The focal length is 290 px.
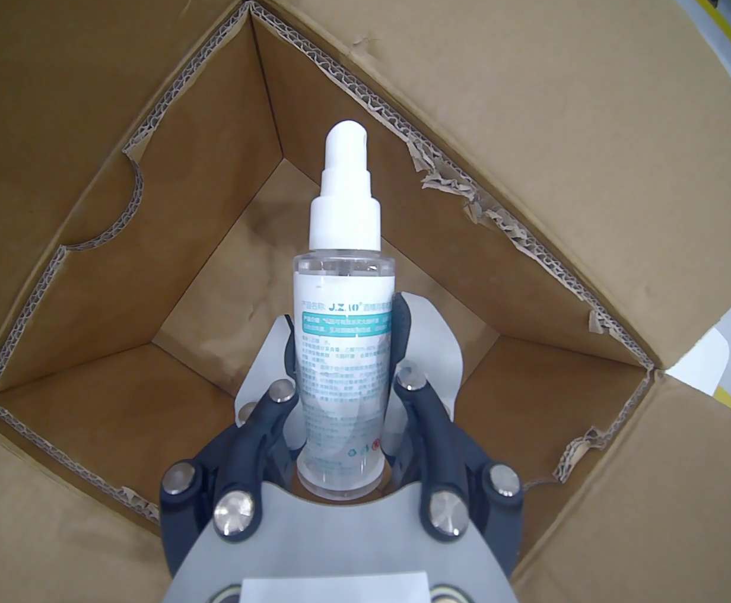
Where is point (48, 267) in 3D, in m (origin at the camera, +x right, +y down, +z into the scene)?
(-0.143, -0.015, 0.117)

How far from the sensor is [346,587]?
46 millimetres

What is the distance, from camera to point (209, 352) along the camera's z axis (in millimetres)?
271

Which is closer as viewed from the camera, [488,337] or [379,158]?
[379,158]

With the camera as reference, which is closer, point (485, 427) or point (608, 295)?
point (608, 295)

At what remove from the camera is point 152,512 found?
0.137 metres

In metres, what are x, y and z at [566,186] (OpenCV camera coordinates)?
(0.099, -0.056, 0.140)

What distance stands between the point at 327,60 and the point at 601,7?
0.132 metres

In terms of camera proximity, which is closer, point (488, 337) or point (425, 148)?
point (425, 148)

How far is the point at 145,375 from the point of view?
0.222 meters

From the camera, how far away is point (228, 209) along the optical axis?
23.5 centimetres

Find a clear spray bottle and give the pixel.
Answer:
[343,276]

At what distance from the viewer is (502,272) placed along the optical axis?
19.7 centimetres

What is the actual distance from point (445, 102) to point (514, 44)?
41 millimetres

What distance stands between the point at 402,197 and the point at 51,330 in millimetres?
217

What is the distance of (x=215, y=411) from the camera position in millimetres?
243

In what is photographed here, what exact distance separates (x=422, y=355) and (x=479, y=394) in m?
0.231

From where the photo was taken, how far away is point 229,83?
0.461 feet
